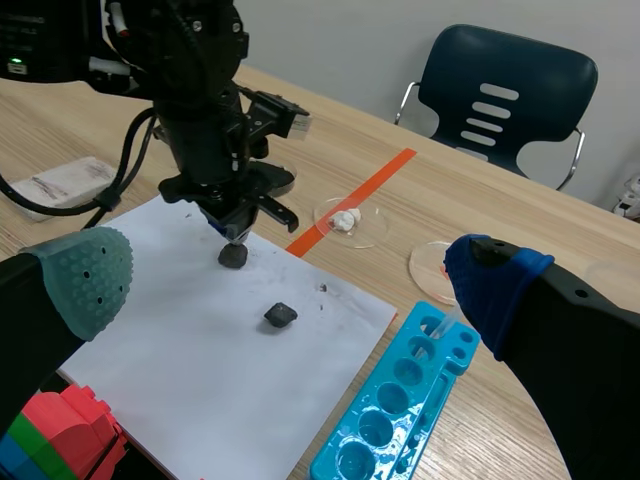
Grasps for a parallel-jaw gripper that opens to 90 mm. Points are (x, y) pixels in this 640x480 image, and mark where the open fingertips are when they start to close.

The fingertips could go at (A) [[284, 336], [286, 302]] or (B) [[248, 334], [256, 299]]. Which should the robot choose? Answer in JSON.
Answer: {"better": "A", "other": "misses"}

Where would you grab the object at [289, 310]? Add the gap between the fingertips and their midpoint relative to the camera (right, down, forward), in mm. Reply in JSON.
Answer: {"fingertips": [[252, 317], [308, 322]], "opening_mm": 49, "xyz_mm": [-41, 73, 349]}

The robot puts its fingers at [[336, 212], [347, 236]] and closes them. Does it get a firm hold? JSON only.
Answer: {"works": true}

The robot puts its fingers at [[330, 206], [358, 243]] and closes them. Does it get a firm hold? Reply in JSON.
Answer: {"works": true}

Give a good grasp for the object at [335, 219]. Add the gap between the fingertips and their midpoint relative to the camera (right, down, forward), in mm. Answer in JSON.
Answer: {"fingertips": [[339, 205], [355, 242]], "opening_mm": 67, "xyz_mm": [25, -17, 465]}

